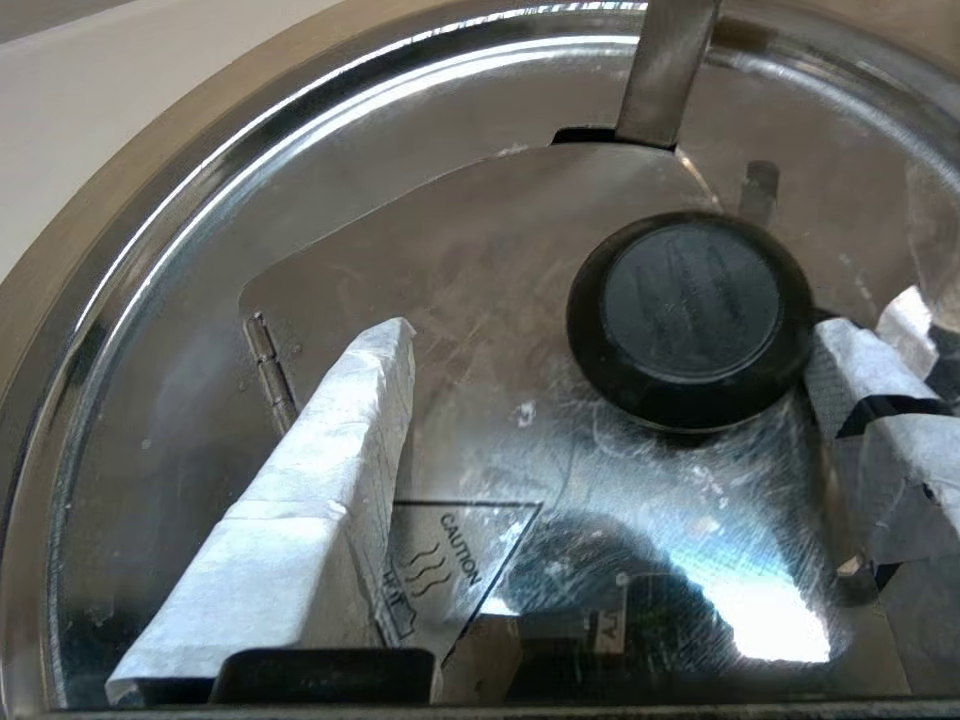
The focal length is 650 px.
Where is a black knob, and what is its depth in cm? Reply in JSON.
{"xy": [736, 306], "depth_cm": 11.1}
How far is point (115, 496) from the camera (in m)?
0.139
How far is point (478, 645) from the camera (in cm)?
11.6
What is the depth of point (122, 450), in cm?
14.3
